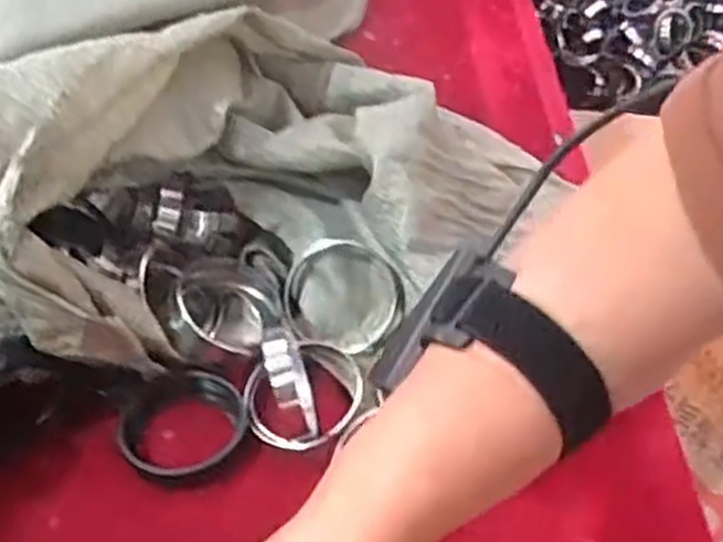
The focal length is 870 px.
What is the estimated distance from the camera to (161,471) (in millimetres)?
472

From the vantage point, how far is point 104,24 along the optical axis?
0.645m

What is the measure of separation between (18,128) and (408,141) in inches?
9.00

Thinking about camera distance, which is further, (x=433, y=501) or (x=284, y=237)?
(x=284, y=237)

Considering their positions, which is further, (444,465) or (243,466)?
(243,466)

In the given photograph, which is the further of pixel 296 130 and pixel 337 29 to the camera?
pixel 337 29

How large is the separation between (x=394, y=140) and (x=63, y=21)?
28.2cm

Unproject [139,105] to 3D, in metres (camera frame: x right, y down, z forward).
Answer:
(-0.131, -0.098, 0.511)

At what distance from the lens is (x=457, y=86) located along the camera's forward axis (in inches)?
34.92

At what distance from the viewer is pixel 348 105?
0.589m

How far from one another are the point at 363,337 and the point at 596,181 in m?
0.277

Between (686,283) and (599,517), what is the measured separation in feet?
0.693

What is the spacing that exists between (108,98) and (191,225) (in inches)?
5.10

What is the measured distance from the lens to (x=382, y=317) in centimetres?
55.7

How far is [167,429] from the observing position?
0.514 metres

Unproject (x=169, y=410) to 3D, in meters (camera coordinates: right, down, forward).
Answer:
(-0.115, 0.083, 0.520)

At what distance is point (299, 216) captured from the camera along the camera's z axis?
1.877 ft

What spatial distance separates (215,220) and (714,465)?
466 millimetres

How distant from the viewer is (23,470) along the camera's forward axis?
47.9 centimetres

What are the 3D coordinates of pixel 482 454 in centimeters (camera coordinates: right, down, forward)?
(3.9, 5.9, 28.3)

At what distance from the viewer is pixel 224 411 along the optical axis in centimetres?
52.7

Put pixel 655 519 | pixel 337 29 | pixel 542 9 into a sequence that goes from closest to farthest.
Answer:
pixel 655 519 < pixel 337 29 < pixel 542 9

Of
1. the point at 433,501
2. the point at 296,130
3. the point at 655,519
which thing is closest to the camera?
the point at 433,501
